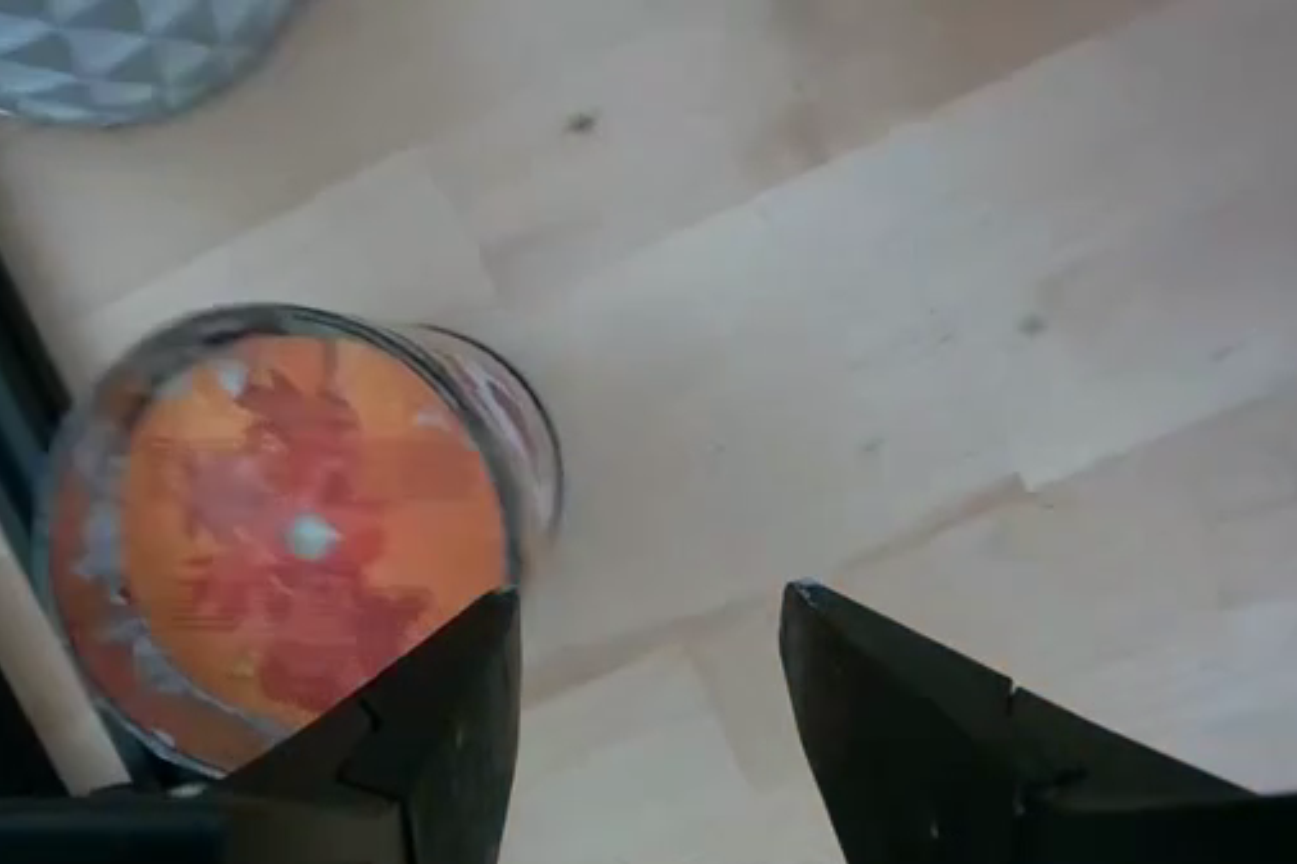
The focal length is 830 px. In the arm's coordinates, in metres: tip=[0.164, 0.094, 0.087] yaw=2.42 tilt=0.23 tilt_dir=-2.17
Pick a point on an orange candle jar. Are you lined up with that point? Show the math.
Orange candle jar: at (301, 490)
Spot straight below the gripper: (622, 496)
Gap right in the image ≈ -0.052 m
Gap up in the image ≈ 0.014 m
Image right, in the arm's axes = (cos(yaw), sin(yaw)) = (cos(2.42), sin(2.42)) = (-0.751, 0.661)
Image up, in the arm's axes = (-sin(yaw), cos(yaw)) = (-0.661, -0.751)
Move = gap right × image right + gap up × image up = -0.052 × (-0.751, 0.661) + 0.014 × (-0.661, -0.751) = (0.030, -0.045) m
Goal = tip + move = (0.164, 0.094) + (0.030, -0.045) = (0.194, 0.049) m
Distance to move = √(0.030² + (-0.045)²) = 0.054 m
Lined up (within 0.02 m)? 0.054 ≥ 0.02, so no
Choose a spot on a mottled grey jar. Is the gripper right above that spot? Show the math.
Mottled grey jar: at (85, 62)
Spot straight below the gripper: (622, 496)
Gap right in the image ≈ -0.118 m
Gap up in the image ≈ 0.100 m
Image right, in the arm's axes = (cos(yaw), sin(yaw)) = (cos(2.42), sin(2.42)) = (-0.751, 0.661)
Image up, in the arm's axes = (-sin(yaw), cos(yaw)) = (-0.661, -0.751)
Move = gap right × image right + gap up × image up = -0.118 × (-0.751, 0.661) + 0.100 × (-0.661, -0.751) = (0.023, -0.153) m
Goal = tip + move = (0.164, 0.094) + (0.023, -0.153) = (0.187, -0.059) m
Distance to move = √(0.023² + (-0.153)²) = 0.155 m
Lined up (within 0.02 m)? 0.155 ≥ 0.02, so no
